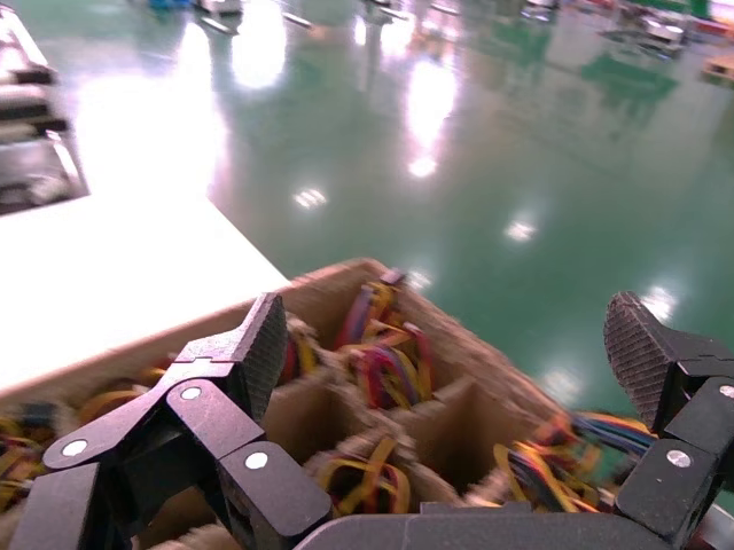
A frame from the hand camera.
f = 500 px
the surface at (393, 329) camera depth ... 0.47 m
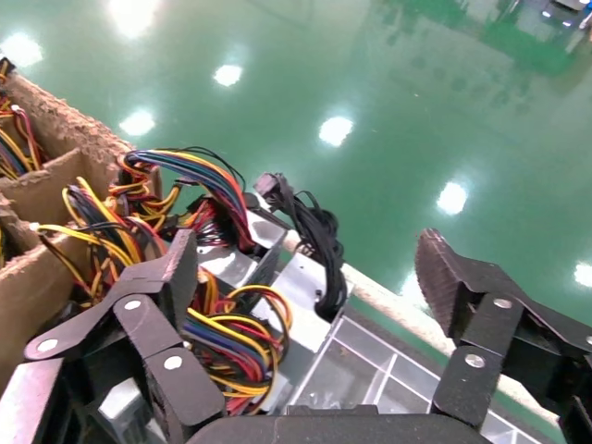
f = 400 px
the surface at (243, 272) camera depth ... 0.35 m
